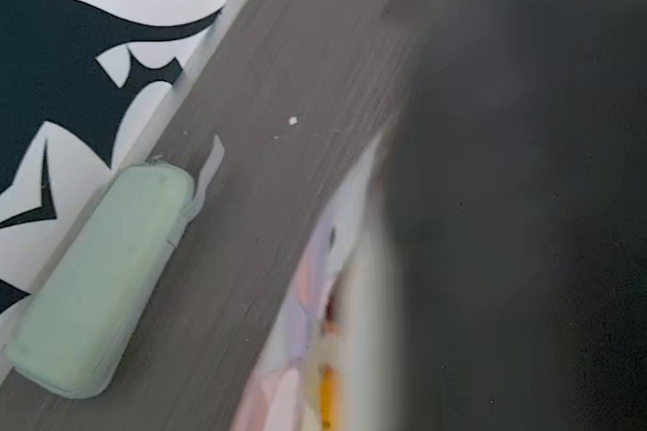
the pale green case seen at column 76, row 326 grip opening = 2.8 inches
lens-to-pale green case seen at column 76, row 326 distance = 14.7 inches
